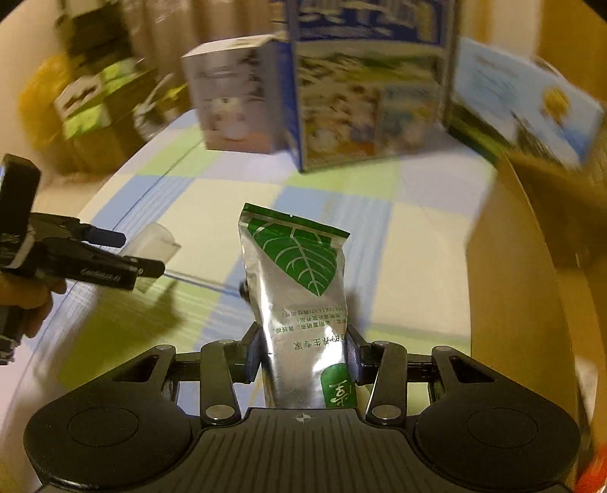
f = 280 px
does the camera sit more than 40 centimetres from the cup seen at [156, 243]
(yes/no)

No

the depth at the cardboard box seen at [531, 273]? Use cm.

13.1 centimetres

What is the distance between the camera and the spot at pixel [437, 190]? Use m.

0.349 metres

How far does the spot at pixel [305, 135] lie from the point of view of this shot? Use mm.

336 millimetres

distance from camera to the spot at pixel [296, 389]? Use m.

0.113 metres

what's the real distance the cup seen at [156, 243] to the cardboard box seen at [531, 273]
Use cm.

32.9 centimetres

